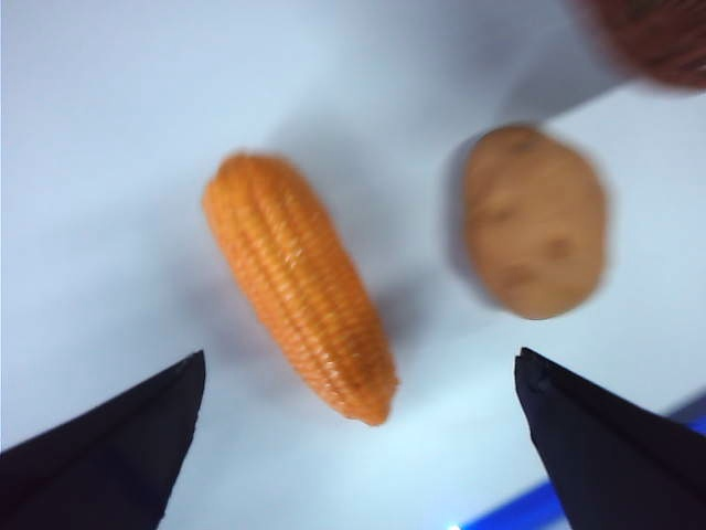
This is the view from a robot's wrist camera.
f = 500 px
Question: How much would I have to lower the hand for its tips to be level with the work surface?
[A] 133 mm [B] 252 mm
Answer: A

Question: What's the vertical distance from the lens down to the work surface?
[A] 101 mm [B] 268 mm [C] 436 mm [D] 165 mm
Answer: B

